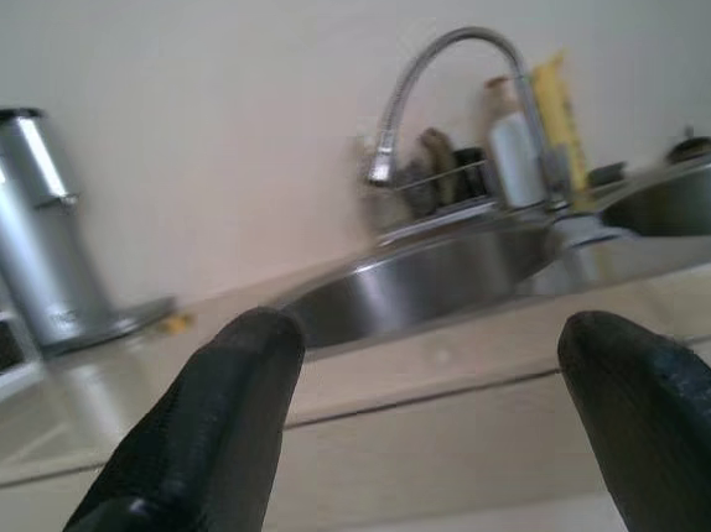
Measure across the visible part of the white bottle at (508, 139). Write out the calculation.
Physical size ≈ 18.8 cm
Edge pixels: (490, 79), (529, 206)
Size in pixels = sqrt((529 - 490)^2 + (206 - 79)^2) = 133 px
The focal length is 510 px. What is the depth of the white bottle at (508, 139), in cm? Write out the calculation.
Distance = focal length * physical size / size in pixels = 510 * 18.8 / 133 = 72.1 cm
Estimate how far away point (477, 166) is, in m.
0.723
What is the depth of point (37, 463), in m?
0.354
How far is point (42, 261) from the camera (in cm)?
82.7
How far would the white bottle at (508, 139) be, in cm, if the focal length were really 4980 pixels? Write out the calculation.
Distance = focal length * physical size / size in pixels = 4980 * 18.8 / 133 = 703.9 cm
